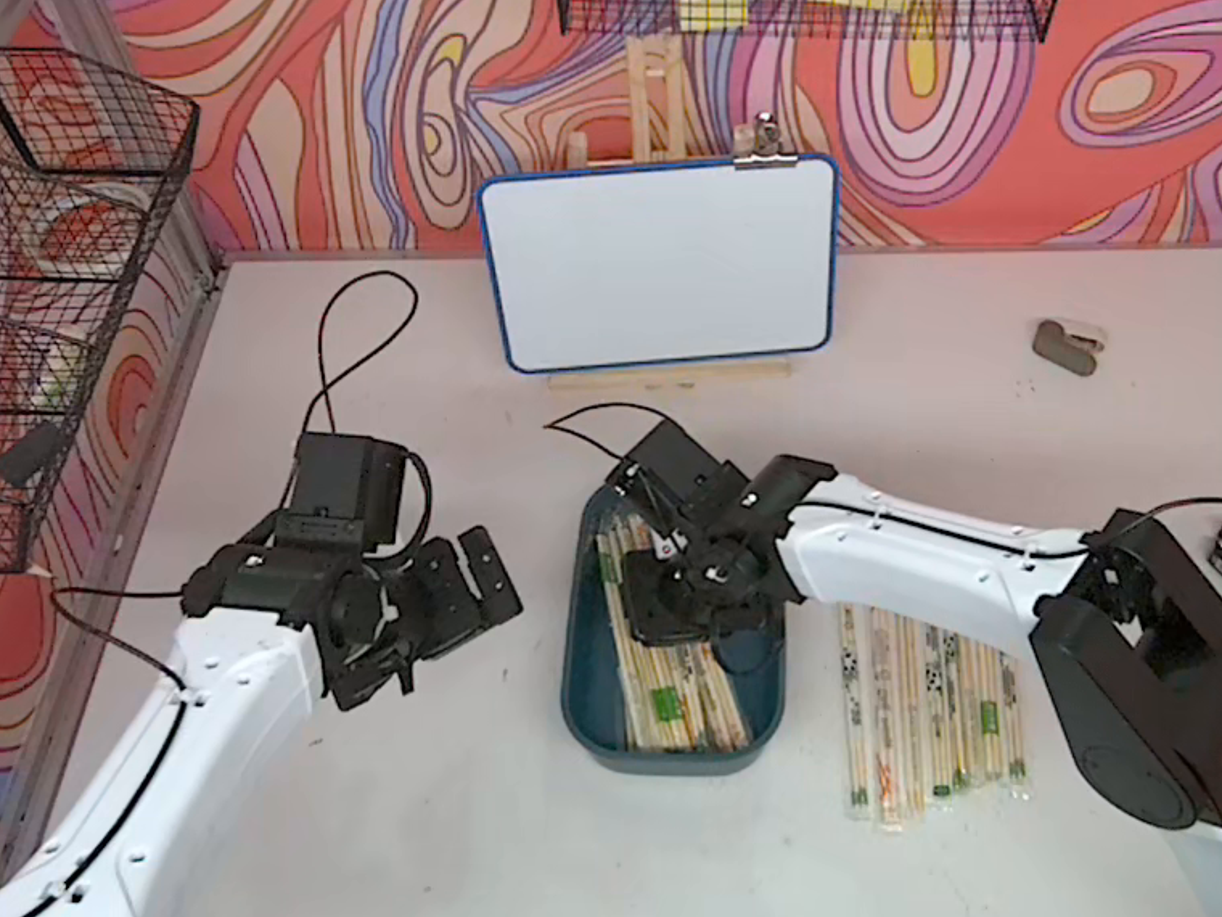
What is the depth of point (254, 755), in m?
0.528
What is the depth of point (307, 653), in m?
0.562
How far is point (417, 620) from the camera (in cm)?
72.9
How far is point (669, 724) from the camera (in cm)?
89.1
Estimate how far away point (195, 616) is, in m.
0.563
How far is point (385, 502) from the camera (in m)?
0.687
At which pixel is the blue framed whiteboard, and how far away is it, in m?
(606, 288), 1.046 m
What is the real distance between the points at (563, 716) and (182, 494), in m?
0.453
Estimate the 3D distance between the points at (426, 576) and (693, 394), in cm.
41.1
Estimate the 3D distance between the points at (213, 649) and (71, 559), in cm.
58.4
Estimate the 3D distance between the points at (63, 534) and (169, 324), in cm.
28.1
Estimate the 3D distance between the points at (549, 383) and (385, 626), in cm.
42.0
